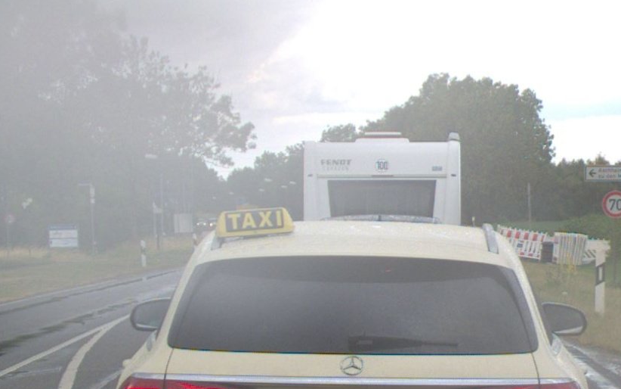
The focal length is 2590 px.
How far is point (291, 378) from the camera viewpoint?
28.5 ft

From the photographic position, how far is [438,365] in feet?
28.5

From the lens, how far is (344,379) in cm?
863

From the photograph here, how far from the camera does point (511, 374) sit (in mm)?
8678
